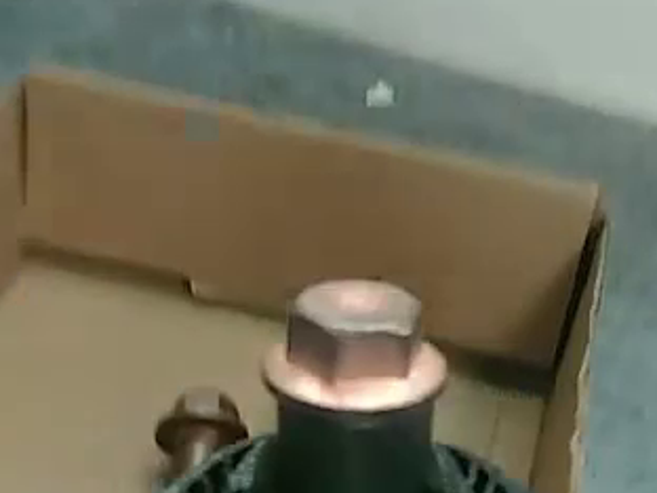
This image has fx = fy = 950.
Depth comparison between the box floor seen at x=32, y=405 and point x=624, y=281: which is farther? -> Point x=624, y=281.
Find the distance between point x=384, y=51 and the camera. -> Approximately 36.7 centimetres.
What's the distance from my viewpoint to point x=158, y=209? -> Approximately 25.4 centimetres.
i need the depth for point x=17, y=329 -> Approximately 25.3 centimetres.
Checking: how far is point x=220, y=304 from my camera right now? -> Approximately 26.1 centimetres.
